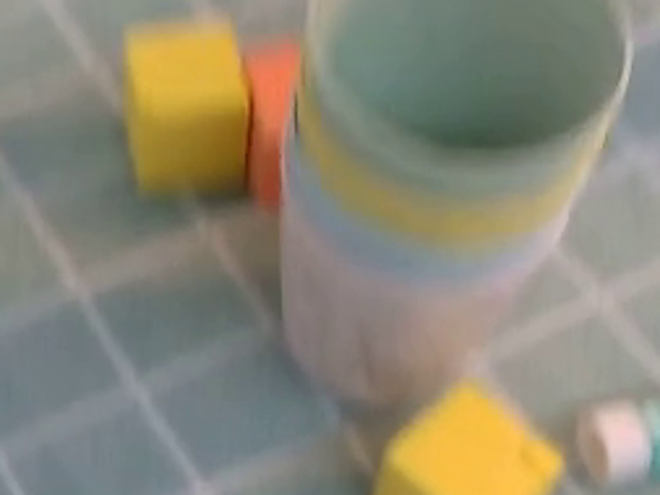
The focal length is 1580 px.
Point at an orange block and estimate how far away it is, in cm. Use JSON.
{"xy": [272, 63], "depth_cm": 48.9}
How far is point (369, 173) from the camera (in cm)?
37.1
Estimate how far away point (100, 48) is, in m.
0.55
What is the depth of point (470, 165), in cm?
35.8
